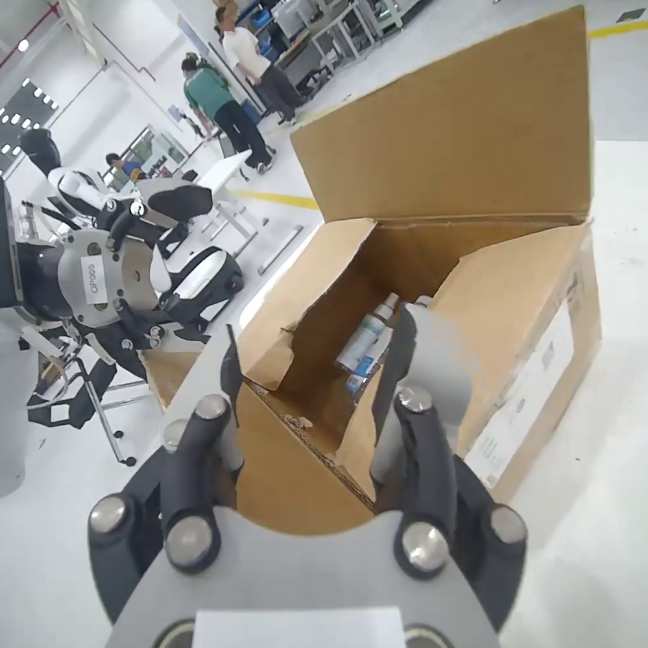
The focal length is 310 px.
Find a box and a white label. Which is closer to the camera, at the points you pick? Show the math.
Box: pixel (451, 184), depth ≈ 24.9 cm
White label: pixel (333, 645), depth ≈ 4.6 cm
Comparison: 4.6 < 24.9
Closer: white label
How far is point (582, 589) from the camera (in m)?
0.207
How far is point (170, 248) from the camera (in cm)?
461.5
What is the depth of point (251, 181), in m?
4.014
